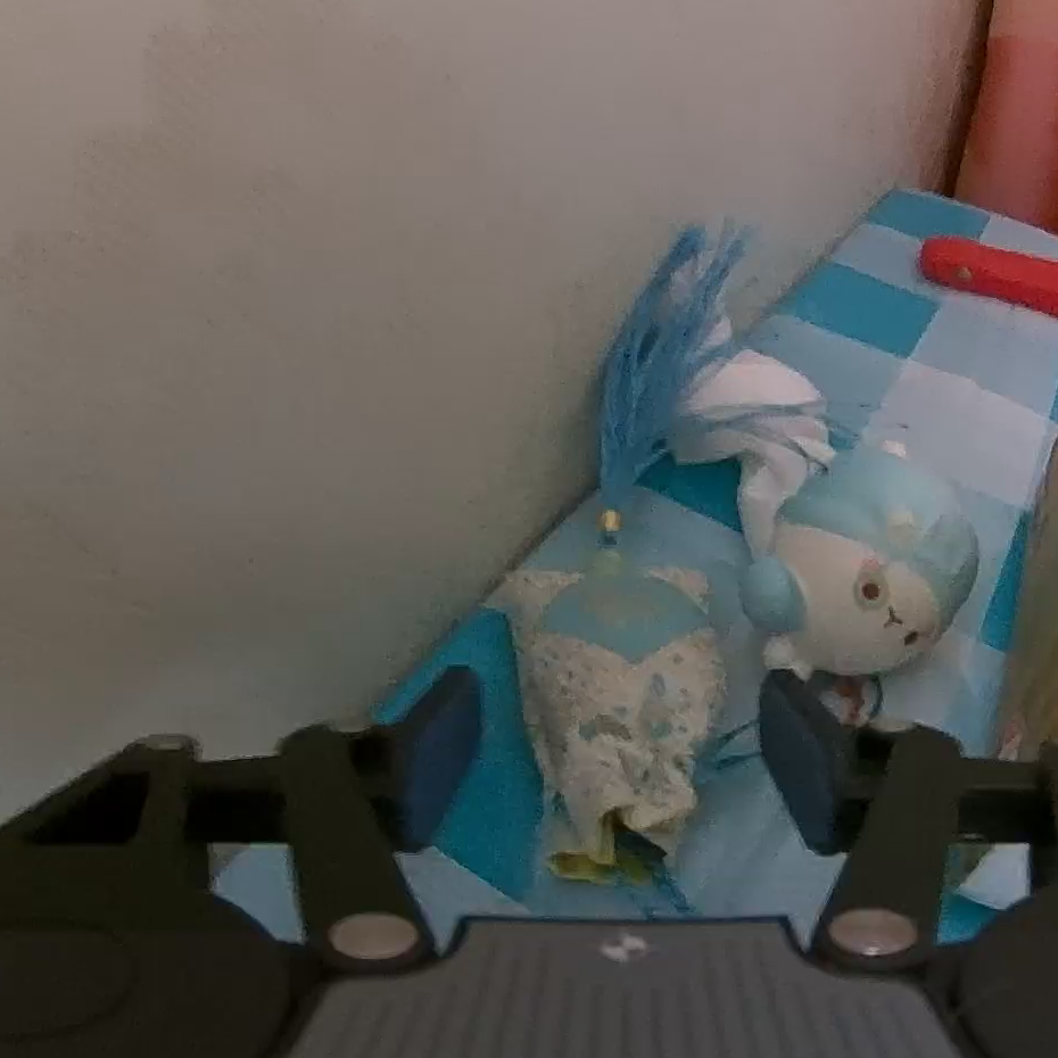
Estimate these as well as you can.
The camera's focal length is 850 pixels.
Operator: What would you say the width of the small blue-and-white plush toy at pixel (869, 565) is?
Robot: 0.055 meters.
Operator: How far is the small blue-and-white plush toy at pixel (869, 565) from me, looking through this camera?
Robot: 0.166 meters.
